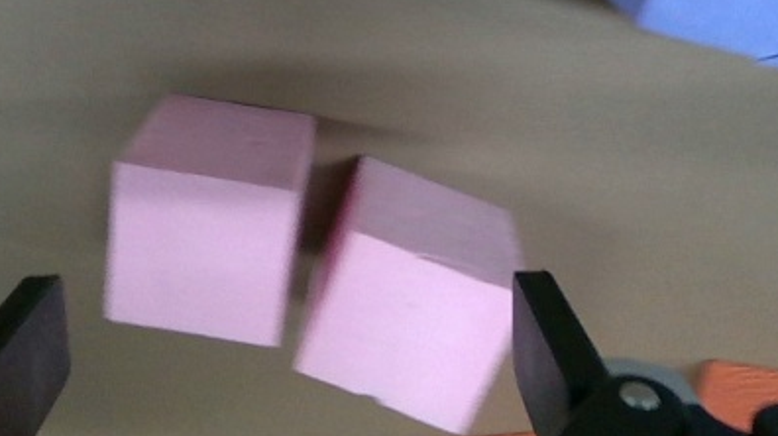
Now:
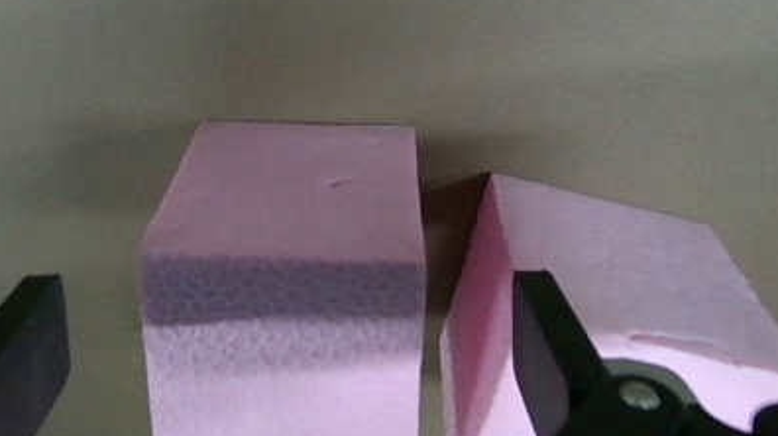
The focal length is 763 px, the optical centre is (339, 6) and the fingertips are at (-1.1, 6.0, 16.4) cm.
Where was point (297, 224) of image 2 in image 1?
[221, 161]
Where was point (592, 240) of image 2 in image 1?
[419, 204]
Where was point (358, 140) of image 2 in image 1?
[273, 119]
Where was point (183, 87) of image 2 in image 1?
[160, 65]
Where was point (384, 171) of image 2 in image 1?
[286, 139]
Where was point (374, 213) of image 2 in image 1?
[273, 161]
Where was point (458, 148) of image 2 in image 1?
[344, 137]
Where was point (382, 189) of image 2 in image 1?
[282, 149]
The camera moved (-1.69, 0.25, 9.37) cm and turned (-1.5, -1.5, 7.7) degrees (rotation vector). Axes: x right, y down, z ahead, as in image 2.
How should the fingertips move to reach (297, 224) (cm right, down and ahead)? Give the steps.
Match in image 1: (221, 161)
Lens distortion: small
Corrected for the turn = (221, 161) rotated by (1.5, 1.5, -7.7) degrees = (262, 153)
Parallax in y = 153 − 224 = -71 px
Pixels from centre = 153 − 6 = 147 px
Depth = (focal length × move down − pixels from centre × move ahead) / parallax = (763 × 0.25 − 147 × 9.37) / (-71) = (190.75 − 1377.39) / (-71) = -1186.64 / (-71) = 16.7 cm
Right of the camera = (x − centre x) × depth / focal length = (297 − 339) × 16.7 / 763 = -0.9 cm
Down from the camera = (y − centre y) × depth / focal length = (224 − 6) × 16.7 / 763 = 4.8 cm
Offset = (right, down, depth) − fingertips = (-0.9, 4.8, 16.7) − (-1.1, 6.0, 16.4) = (0.2, -1.2, 0.3) cm
Is that point where the fingertips would close? maybe
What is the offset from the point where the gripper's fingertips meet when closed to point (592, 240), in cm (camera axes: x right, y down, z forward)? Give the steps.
Match in image 1: (419, 204)
Lens distortion: small
Corrected for the turn = (419, 204) rotated by (1.5, 1.5, -7.7) degrees = (463, 170)
Parallax in x = 463 − 592 = -129 px
Pixels from centre = 463 − 339 = 124 px
Depth = (focal length × move right − pixels from centre × move ahead) / parallax = (763 × (-1.69) − 124 × 9.37) / (-129) = (-1289.47 − 1161.88) / (-129) = -2451.35 / (-129) = 19.0 cm
Right of the camera = (x − centre x) × depth / focal length = (592 − 339) × 19.0 / 763 = 6.3 cm
Down from the camera = (y − centre y) × depth / focal length = (240 − 6) × 19.0 / 763 = 5.8 cm
Offset = (right, down, depth) − fingertips = (6.3, 5.8, 19.0) − (-1.1, 6.0, 16.4) = (7.4, -0.2, 2.6) cm
Is that point where the fingertips would close? no
